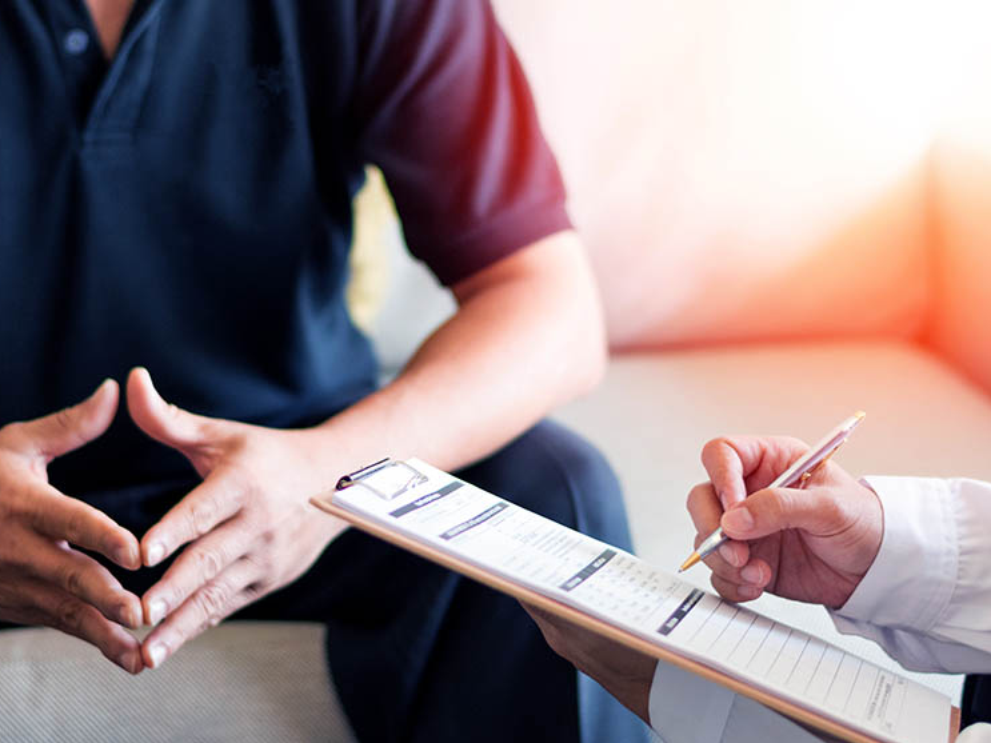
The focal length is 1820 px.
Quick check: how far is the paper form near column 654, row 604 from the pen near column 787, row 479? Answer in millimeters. 113 millimetres
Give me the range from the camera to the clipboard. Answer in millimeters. 749 millimetres
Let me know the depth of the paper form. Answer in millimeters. 780 millimetres
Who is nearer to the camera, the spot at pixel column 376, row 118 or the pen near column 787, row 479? the pen near column 787, row 479
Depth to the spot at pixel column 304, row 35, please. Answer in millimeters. 1075 millimetres
